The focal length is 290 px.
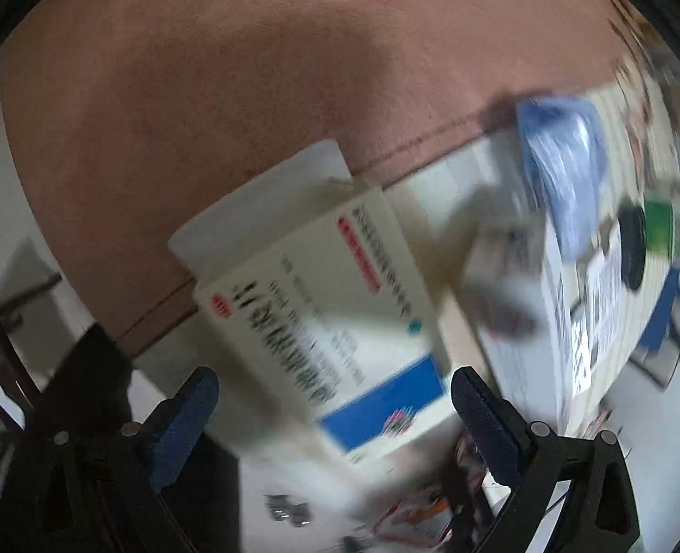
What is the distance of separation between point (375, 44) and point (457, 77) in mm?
39

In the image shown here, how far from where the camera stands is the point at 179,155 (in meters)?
0.081

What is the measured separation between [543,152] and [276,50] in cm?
13.4

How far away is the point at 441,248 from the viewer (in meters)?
0.119

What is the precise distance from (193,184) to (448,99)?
0.106 meters

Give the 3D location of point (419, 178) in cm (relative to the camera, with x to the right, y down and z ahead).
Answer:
(3.2, -4.0, 10.8)

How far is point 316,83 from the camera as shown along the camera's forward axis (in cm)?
8.5

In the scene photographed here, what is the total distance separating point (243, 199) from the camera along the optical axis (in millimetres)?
93

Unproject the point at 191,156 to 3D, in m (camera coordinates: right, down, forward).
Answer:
(-0.050, -0.042, 0.082)

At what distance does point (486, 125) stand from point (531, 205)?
5.2cm

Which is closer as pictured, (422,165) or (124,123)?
(124,123)

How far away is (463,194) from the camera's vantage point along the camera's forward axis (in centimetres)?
11.5

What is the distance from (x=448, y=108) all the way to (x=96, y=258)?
15.4cm

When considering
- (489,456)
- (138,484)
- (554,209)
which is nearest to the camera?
(138,484)

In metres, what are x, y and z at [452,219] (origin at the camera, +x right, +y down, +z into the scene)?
(0.049, -0.025, 0.117)

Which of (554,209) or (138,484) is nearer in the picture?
(138,484)

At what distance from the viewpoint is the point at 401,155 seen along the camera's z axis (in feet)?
0.334

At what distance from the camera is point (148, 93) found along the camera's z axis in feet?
0.227

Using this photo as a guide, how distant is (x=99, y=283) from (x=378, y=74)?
0.443 feet

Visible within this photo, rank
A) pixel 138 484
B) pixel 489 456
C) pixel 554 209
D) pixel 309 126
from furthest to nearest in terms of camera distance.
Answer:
pixel 554 209
pixel 309 126
pixel 489 456
pixel 138 484

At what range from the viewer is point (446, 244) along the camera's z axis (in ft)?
0.390

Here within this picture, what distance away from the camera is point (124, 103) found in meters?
0.067

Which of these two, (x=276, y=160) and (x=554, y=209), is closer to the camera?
(x=276, y=160)
